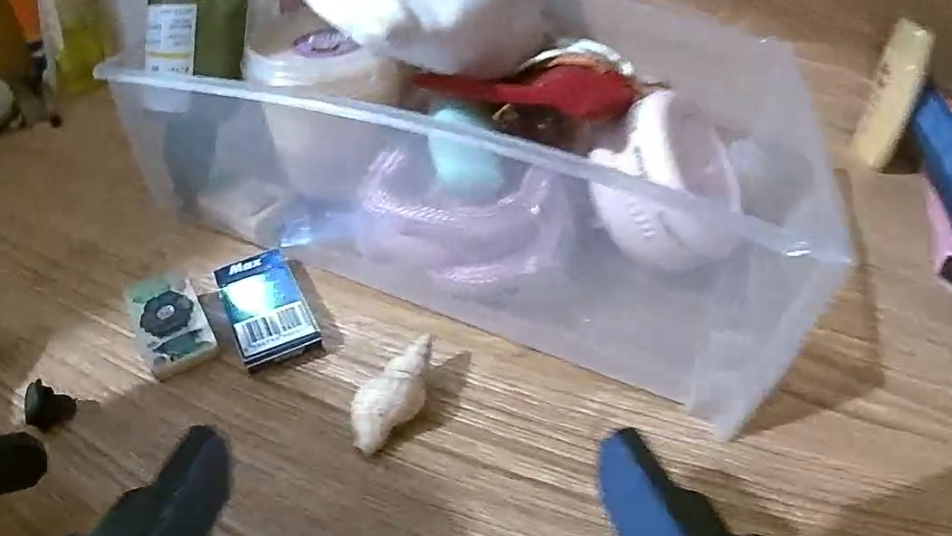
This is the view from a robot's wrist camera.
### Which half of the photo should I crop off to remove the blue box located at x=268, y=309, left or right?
left

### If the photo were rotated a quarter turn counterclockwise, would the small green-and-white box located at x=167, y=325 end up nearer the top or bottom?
bottom

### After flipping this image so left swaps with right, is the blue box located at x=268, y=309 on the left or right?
right

